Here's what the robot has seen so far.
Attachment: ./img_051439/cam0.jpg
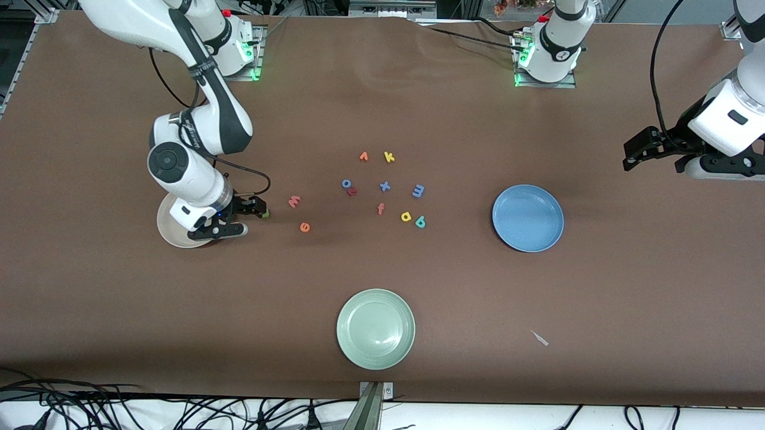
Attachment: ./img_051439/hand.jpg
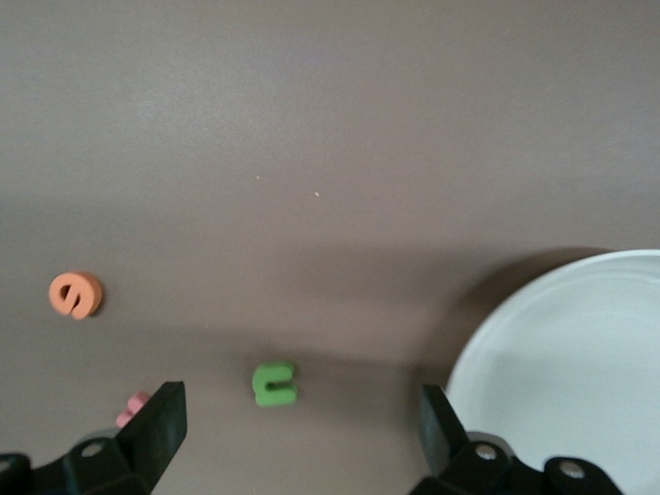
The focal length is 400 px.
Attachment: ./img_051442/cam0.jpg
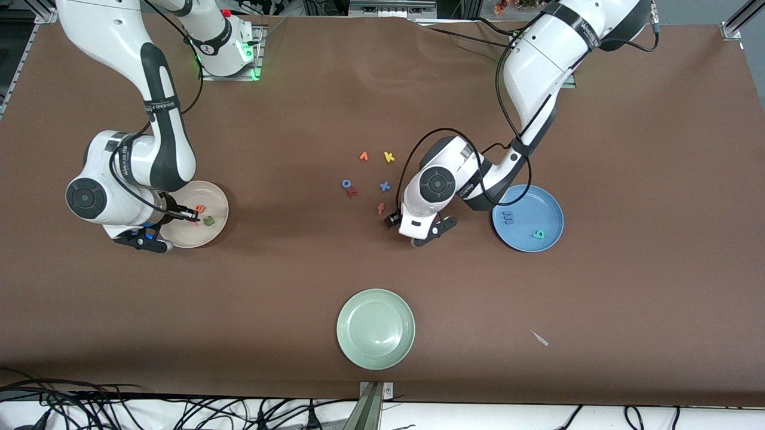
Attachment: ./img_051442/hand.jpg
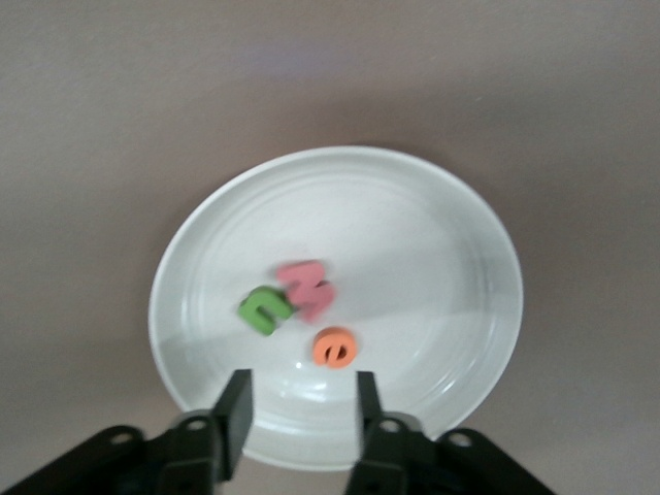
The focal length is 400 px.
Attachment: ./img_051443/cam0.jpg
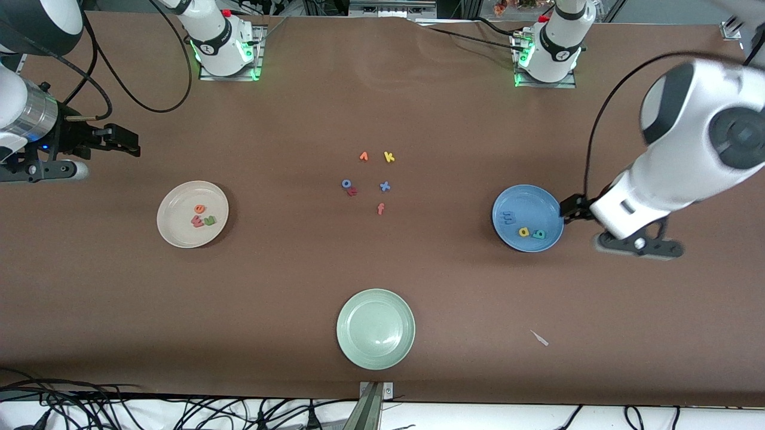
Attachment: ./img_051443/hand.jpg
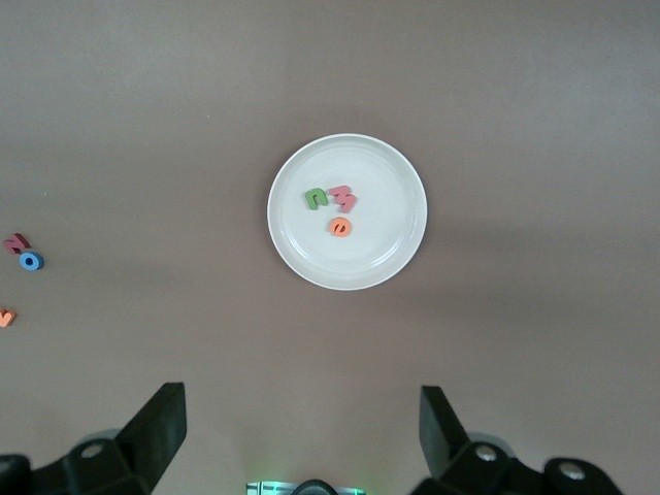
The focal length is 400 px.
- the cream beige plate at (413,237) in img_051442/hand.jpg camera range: 21.6 cm
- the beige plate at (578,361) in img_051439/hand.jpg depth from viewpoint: 22.6 cm
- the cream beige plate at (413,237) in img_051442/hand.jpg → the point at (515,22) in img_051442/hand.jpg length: 11.4 cm
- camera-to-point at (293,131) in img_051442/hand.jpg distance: 19.7 cm
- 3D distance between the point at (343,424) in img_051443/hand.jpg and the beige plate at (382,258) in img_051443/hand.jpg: 27.6 cm
